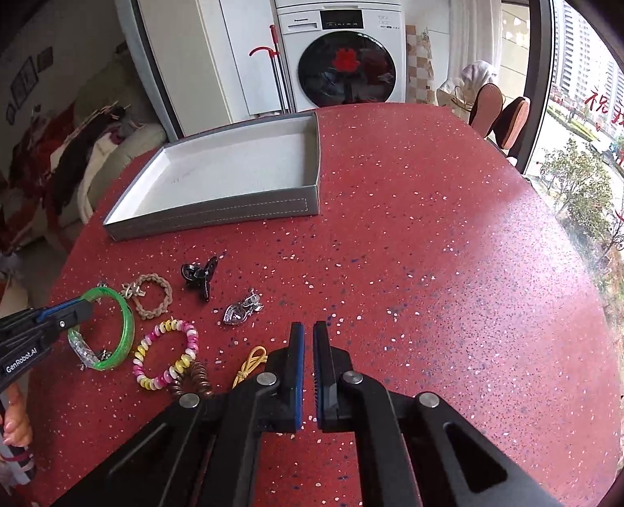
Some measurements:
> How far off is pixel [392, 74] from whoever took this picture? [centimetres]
98.7
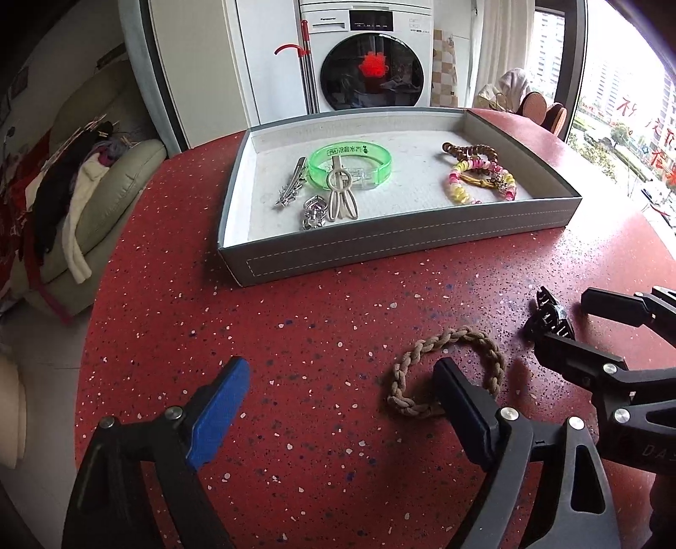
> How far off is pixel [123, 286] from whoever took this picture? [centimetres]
17.3
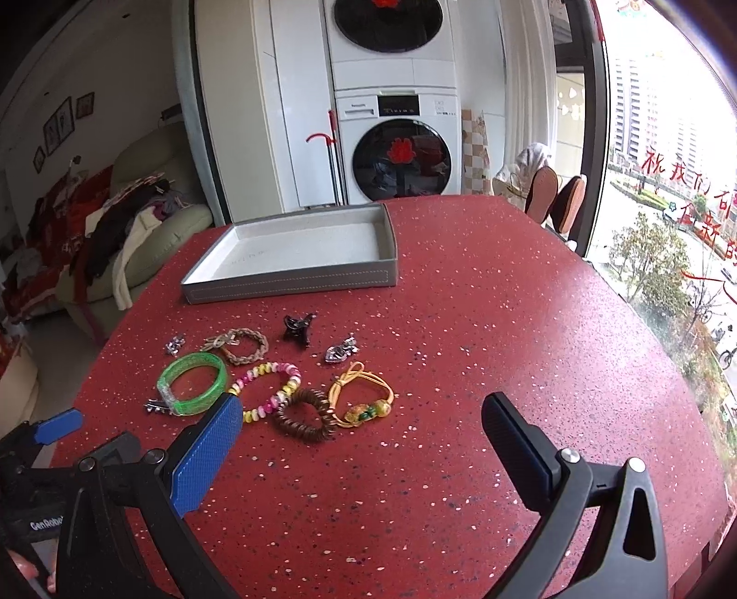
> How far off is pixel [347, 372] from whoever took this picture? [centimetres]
22.9
